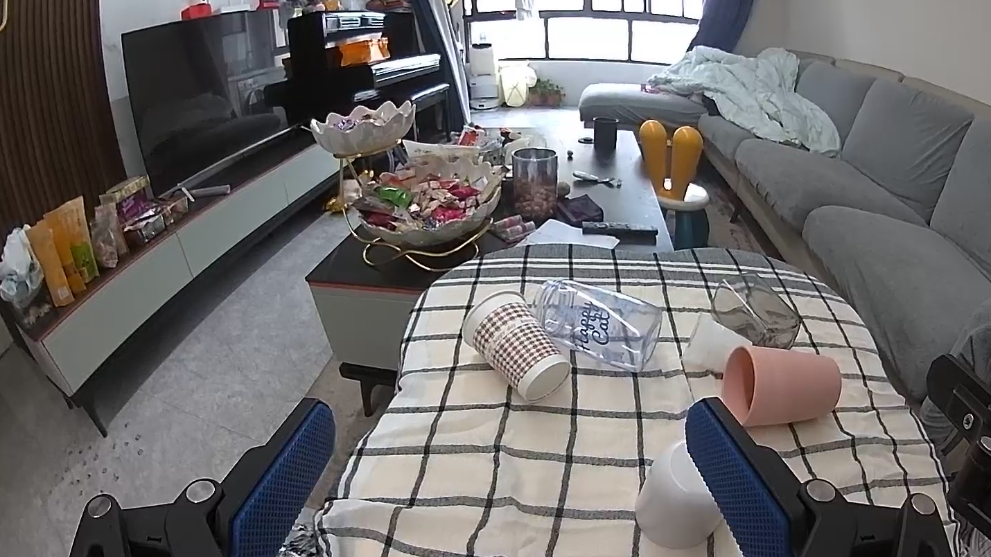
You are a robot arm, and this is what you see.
**Question:** Can you estimate how long the paper cup at x=515, y=345 is? Give it in cm. Roughly is fine.
**Answer:** 11 cm.

**Question:** Give an estimate of the distance between the white cup at x=676, y=503 and the paper cup at x=515, y=345. Give it in cm. Roughly is fine.
**Answer:** 19 cm.

**Question:** Tell me the width of the paper cup at x=515, y=345 in the real world. Give it in cm. Roughly is fine.
**Answer:** 6 cm.

**Question:** distance camera the table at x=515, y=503
Give it in cm. Roughly is fine.
**Answer:** 29 cm.

